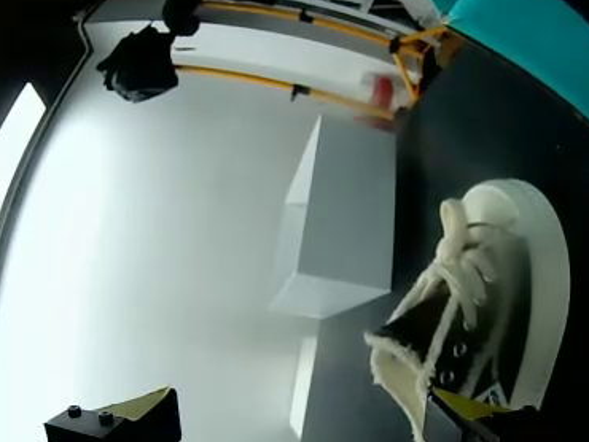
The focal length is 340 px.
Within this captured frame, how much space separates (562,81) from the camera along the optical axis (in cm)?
11.4

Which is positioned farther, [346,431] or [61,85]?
[61,85]

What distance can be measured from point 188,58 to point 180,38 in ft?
0.56

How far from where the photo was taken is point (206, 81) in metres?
2.08

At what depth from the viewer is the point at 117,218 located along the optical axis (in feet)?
5.54

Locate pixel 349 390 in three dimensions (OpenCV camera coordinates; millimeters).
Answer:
(93, 284, 511)

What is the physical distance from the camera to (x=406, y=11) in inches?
83.15

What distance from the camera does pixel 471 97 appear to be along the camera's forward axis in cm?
34.8

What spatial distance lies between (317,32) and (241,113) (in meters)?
0.77

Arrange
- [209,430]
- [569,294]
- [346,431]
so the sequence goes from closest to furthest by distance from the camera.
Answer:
[569,294] < [346,431] < [209,430]

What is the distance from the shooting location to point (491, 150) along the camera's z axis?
29.9 centimetres

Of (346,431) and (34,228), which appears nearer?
(346,431)

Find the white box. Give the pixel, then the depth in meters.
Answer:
(344, 218), 0.494 meters

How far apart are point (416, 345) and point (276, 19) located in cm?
230.5

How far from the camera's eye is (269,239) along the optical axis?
1796mm

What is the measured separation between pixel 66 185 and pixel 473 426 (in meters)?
2.19

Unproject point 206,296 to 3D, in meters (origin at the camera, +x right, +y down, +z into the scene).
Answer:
(-0.451, 0.374, 1.638)

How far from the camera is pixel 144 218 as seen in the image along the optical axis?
1714 millimetres

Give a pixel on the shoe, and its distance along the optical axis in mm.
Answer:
(479,306), 176 mm
